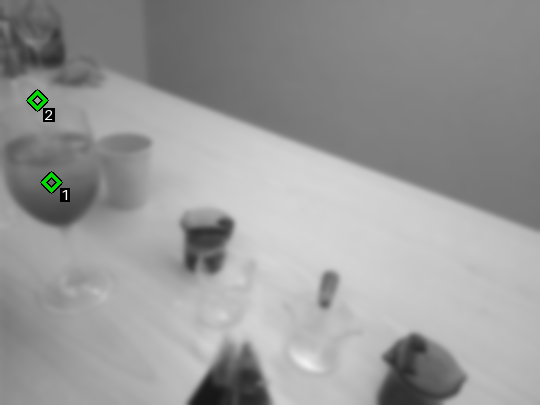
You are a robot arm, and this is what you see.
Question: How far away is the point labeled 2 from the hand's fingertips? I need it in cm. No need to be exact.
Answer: about 33 centimeters

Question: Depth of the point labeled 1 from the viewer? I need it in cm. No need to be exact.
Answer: about 32 centimeters

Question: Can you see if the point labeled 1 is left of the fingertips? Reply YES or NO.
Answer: YES

